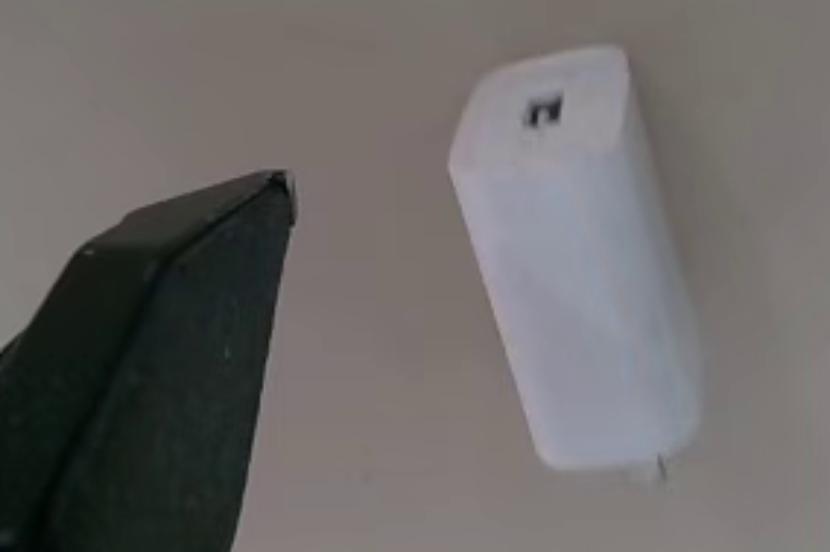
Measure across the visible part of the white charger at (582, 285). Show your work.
True span ≈ 5.9 cm
Edges: (524, 63), (632, 473)
Apparent span = sqrt((632 - 524)^2 + (473 - 63)^2) = 424 px
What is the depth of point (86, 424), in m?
0.064
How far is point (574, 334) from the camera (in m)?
0.151
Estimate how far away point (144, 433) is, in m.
0.070
